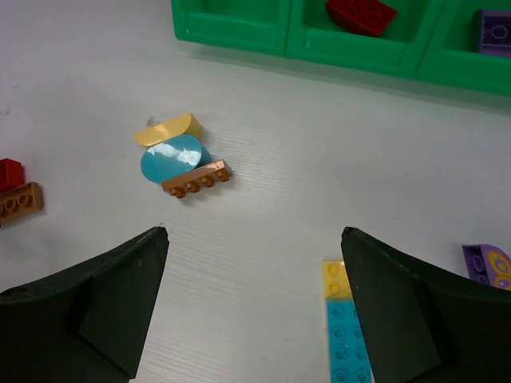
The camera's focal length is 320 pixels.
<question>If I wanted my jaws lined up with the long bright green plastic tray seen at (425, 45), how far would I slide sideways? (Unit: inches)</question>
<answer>My estimate is 5.7 inches to the right.</answer>
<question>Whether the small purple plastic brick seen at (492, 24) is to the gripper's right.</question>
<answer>Yes</answer>
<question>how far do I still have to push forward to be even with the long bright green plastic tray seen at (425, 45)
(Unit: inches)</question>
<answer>Around 7.2 inches forward.</answer>
